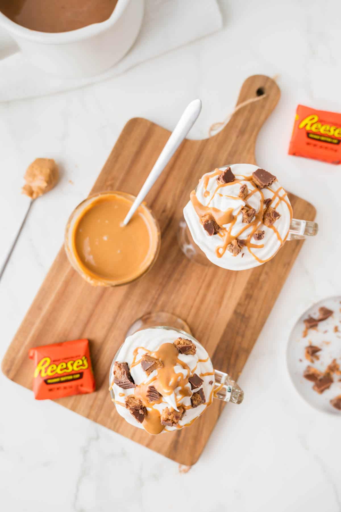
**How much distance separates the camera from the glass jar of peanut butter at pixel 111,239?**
20.6 in

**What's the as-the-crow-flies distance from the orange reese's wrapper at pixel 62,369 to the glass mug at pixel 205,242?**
6.8 in

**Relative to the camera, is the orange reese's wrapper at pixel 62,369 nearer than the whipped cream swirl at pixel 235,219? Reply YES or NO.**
NO

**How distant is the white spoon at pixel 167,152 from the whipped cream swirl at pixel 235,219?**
3.1 in

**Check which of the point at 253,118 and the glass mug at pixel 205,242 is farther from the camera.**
The point at 253,118

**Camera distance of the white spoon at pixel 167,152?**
18.2 in

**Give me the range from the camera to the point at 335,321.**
21.9 in

